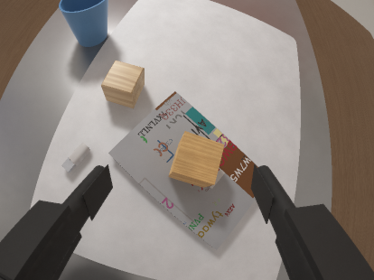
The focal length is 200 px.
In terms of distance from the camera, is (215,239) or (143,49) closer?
(215,239)

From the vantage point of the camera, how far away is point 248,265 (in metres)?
0.254

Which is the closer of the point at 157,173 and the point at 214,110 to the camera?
the point at 157,173

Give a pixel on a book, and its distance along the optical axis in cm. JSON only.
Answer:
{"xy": [178, 196], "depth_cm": 25.4}

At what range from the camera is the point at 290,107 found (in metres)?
0.355

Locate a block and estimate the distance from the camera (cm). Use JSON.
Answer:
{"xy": [196, 160], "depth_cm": 22.1}

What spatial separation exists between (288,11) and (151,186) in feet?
2.136

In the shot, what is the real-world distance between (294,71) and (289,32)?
0.506 feet

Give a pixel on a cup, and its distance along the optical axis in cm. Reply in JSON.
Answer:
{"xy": [89, 19], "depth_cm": 24.8}

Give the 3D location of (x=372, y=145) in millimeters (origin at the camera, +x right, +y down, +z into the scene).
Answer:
(2327, 47, 1720)

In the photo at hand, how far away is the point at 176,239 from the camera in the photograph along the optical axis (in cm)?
25.0

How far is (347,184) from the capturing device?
1.461 metres

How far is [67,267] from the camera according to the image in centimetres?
20.8

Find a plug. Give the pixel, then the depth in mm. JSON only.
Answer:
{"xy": [76, 157], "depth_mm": 243}

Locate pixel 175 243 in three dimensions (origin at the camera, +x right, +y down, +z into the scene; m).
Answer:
(-0.016, 0.142, 0.248)

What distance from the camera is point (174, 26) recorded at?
0.363 metres

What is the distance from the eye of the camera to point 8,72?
46.52 inches

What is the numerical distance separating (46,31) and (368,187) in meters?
2.730

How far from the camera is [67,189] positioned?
0.242 m

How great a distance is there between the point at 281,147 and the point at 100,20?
1.249ft

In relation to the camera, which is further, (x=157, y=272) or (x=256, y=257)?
(x=256, y=257)
